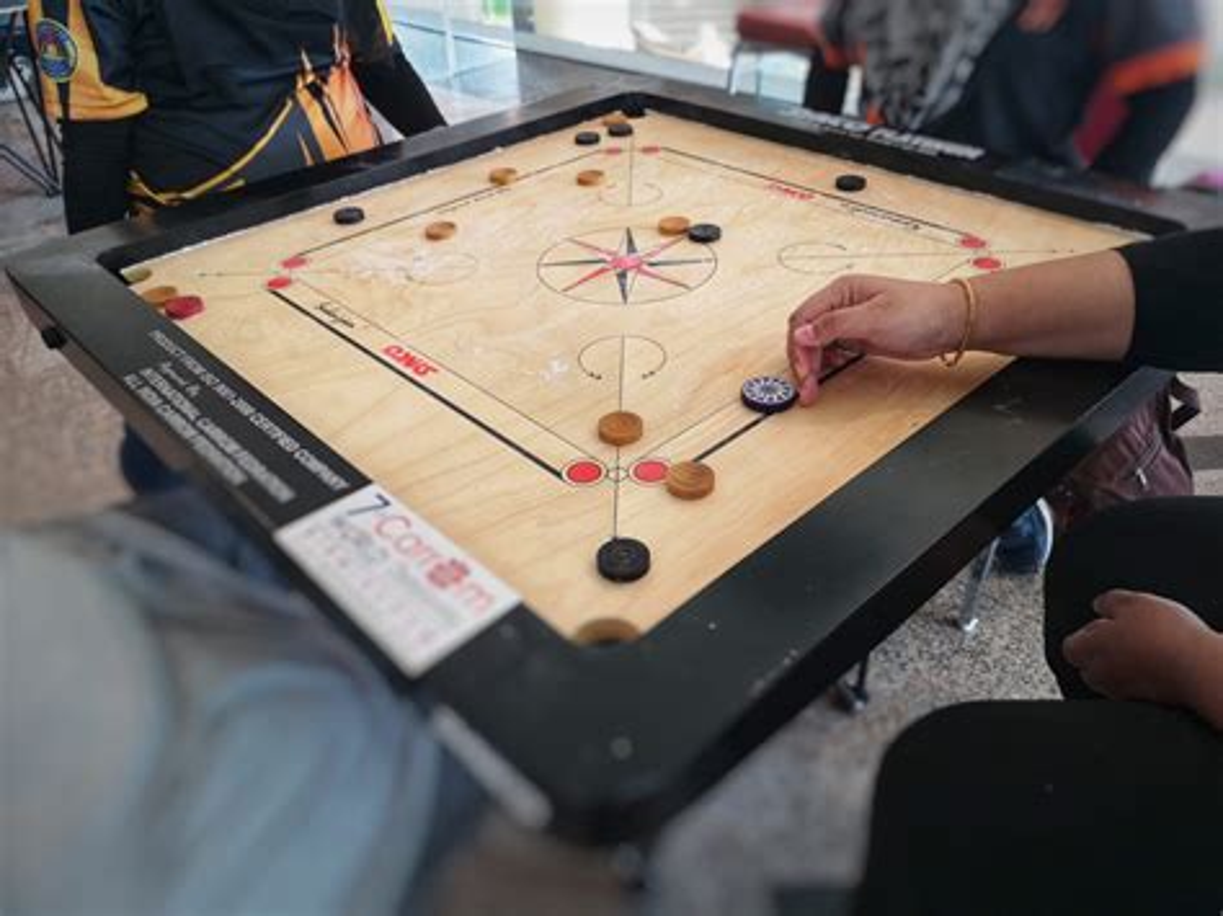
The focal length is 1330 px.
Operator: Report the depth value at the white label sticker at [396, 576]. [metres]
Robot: Approx. 0.808 m.
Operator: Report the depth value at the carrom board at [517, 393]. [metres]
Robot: Approx. 1.044 m.
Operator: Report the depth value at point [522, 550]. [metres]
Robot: Approx. 0.884 m.
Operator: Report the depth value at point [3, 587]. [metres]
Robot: Approx. 0.647 m.
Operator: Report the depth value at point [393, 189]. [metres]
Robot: Approx. 1.407 m.
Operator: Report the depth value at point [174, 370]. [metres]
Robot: Approx. 1.001 m.
